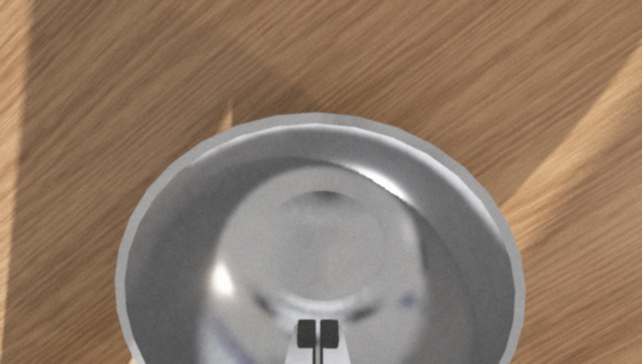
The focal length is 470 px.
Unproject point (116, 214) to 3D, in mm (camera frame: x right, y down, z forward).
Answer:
(-83, 13, 190)

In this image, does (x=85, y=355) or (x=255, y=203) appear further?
(x=85, y=355)

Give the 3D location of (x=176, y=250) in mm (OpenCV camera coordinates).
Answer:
(-51, 24, 167)

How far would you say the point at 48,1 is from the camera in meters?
0.164

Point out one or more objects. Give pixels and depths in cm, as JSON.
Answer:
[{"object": "bowl", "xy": [319, 250], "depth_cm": 18.7}]

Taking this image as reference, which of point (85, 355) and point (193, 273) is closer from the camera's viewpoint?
point (193, 273)

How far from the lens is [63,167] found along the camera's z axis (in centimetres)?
18.4

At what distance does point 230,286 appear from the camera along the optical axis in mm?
187

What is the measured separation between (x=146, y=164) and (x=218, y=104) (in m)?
0.038

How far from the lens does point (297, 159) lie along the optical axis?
0.554 feet

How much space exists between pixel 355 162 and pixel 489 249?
54 millimetres

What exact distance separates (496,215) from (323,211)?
2.74 inches

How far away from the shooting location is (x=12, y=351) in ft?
0.705

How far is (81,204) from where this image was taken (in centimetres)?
18.9

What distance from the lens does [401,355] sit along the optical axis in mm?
183

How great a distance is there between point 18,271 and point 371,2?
7.15 inches

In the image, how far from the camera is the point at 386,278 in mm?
189
